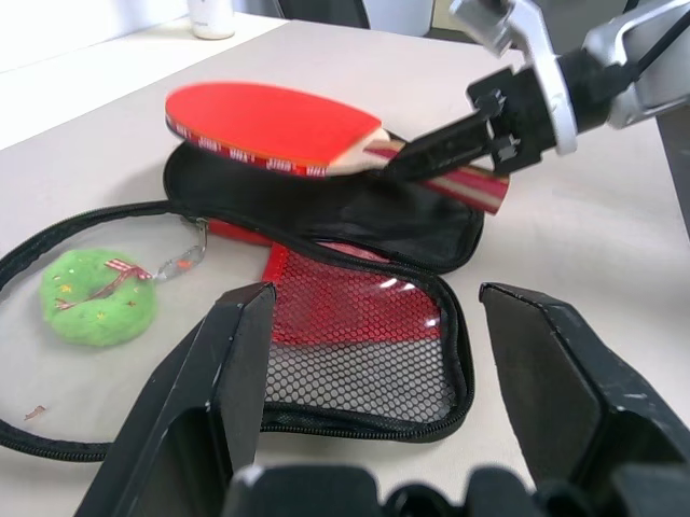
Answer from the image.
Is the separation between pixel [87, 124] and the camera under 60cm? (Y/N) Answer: Y
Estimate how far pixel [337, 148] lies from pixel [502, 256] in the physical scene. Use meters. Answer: My estimate is 0.137m.
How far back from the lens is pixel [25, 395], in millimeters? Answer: Pixel [25, 395] sits about 205mm away.
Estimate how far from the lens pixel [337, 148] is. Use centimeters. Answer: Roughly 29.9cm from the viewpoint.
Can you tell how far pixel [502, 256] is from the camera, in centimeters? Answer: Its depth is about 29.1cm.
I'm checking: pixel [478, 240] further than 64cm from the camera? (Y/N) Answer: N
